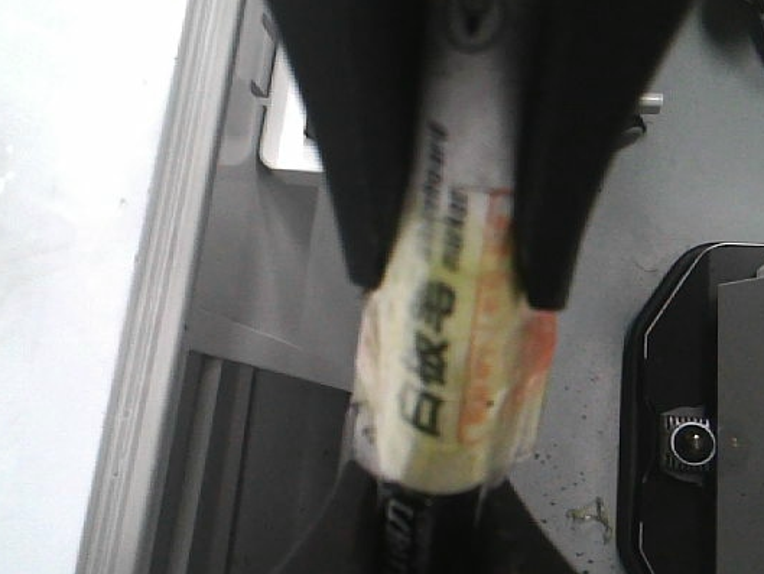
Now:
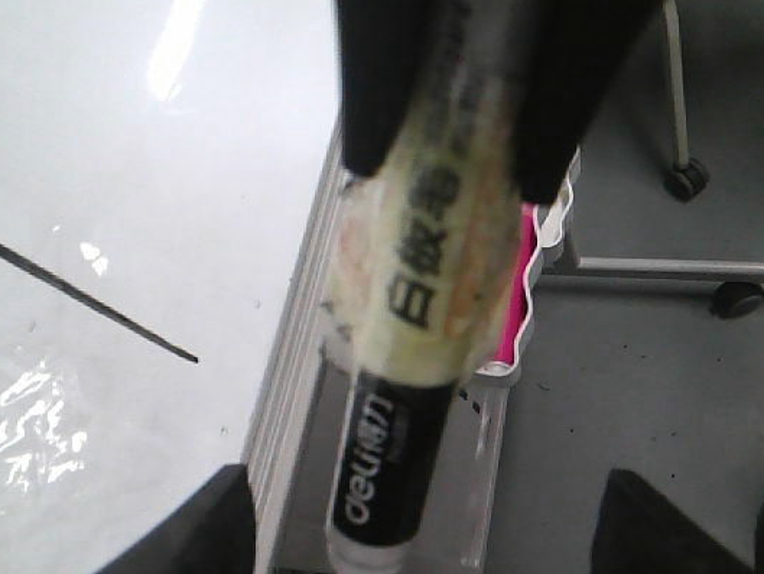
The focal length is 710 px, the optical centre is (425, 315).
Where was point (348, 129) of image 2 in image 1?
moved
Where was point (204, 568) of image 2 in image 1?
on the gripper
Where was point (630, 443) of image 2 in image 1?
hidden
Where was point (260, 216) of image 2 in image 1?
out of view
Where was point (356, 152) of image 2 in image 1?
moved
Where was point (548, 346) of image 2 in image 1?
hidden
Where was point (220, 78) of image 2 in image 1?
out of view
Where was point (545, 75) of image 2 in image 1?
on the gripper
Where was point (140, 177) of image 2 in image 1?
out of view
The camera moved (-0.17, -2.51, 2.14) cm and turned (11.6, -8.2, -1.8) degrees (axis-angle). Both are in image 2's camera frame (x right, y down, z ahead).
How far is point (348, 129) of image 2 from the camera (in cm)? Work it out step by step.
In image 1: it moved, so can't triangulate
Depth ≈ 8.4 cm
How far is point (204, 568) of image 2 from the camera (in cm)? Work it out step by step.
In image 1: it moves with the camera, so can't triangulate
Depth ≈ 9.0 cm
